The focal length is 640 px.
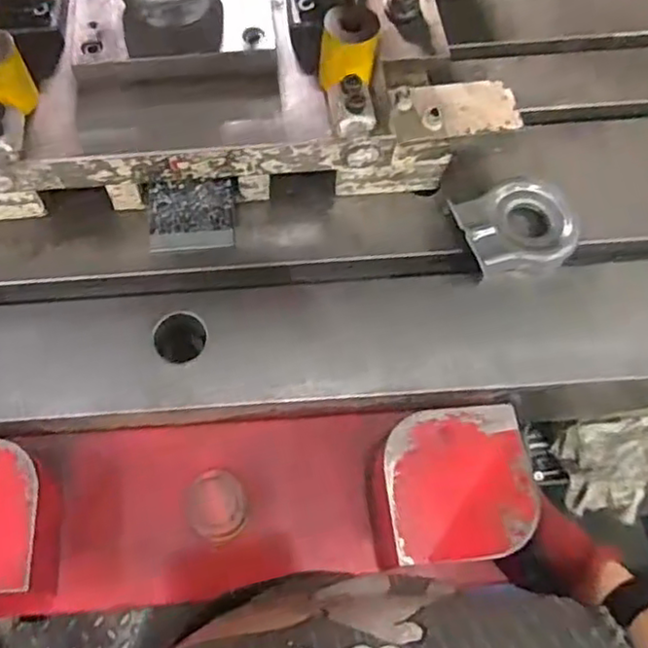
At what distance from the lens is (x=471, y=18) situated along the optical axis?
0.786m

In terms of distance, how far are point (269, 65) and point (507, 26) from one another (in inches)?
13.74

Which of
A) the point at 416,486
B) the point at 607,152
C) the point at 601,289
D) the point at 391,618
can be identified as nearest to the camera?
the point at 391,618

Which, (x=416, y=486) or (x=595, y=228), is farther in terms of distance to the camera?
(x=595, y=228)

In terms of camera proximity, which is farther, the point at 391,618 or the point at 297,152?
the point at 297,152

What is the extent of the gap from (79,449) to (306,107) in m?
0.389

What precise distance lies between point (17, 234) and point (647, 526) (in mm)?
916

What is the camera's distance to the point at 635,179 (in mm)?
747

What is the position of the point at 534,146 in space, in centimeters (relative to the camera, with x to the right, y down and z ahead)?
(22.3, -19.8, 71.1)

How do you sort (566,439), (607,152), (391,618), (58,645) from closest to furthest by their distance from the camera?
(391,618) < (607,152) < (566,439) < (58,645)

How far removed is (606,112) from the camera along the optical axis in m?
0.724

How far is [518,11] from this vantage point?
2.609ft

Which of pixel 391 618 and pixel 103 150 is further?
pixel 103 150

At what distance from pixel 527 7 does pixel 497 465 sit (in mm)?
577

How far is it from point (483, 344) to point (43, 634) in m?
1.064

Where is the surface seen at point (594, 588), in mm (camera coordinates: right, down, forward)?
(192, 187, 528)

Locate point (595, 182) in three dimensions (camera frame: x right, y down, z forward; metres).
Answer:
(0.295, -0.164, 0.740)

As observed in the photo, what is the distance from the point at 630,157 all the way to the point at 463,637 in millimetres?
612

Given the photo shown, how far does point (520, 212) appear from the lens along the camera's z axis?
0.683 meters

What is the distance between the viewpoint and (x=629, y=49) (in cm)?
78.5

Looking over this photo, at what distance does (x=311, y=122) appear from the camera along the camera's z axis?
1.958 feet

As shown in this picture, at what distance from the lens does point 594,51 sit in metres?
0.785

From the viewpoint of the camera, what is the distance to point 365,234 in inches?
27.13
